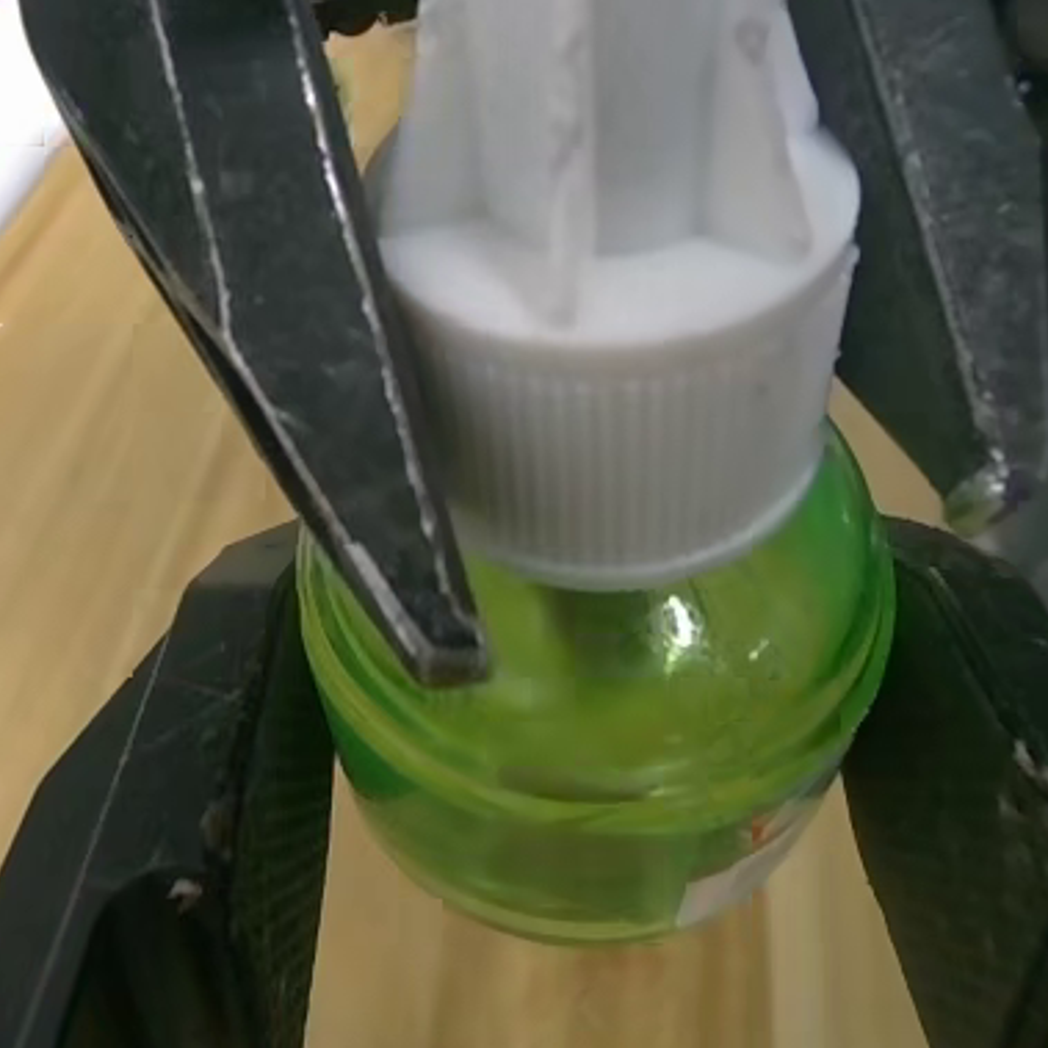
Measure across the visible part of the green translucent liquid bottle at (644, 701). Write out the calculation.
Physical span ~ 3.6 cm
Endpoints: (343, 767), (887, 649)
Apparent span = sqrt((887 - 343)**2 + (767 - 649)**2) = 557 px
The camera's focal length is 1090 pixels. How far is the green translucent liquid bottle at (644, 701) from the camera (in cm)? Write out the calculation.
Depth = focal length * physical span / apparent span = 1090 * 3.6 / 557 = 7.0 cm
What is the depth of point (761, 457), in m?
0.061
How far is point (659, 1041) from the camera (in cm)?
20.5
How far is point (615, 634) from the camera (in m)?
0.065
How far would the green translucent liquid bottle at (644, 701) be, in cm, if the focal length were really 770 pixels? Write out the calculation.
Depth = focal length * physical span / apparent span = 770 * 3.6 / 557 = 5.0 cm
